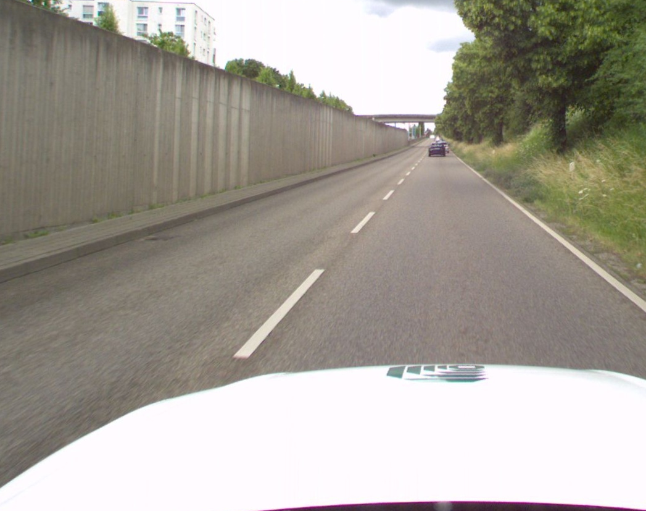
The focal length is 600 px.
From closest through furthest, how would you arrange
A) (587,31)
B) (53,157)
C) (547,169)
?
1. (53,157)
2. (547,169)
3. (587,31)

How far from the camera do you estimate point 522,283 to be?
6.43m

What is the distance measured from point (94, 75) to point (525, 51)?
1276 cm

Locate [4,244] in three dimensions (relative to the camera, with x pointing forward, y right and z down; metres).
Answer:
(9.18, -4.21, -0.25)

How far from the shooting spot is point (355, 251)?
866 cm

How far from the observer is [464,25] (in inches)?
666

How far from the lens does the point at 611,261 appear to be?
7468 millimetres

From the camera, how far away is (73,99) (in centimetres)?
1022

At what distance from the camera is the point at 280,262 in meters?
8.08

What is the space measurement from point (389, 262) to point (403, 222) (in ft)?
12.3

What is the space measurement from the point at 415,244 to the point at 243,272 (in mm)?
2676

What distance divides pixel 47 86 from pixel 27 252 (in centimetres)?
267

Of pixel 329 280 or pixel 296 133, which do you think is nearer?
pixel 329 280

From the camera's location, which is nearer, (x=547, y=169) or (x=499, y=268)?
(x=499, y=268)

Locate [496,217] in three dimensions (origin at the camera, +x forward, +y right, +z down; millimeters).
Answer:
(11815, 3577, -718)

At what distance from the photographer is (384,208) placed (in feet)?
45.7

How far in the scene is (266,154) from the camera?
21.1 metres

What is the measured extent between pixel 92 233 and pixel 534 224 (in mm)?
7417

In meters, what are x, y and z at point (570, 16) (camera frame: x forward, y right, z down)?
(16.43, 7.57, -7.09)

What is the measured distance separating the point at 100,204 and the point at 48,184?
144cm

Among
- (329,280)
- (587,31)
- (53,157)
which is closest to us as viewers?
(329,280)

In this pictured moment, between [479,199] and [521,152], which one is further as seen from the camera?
[521,152]

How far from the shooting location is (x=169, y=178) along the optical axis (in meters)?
13.9
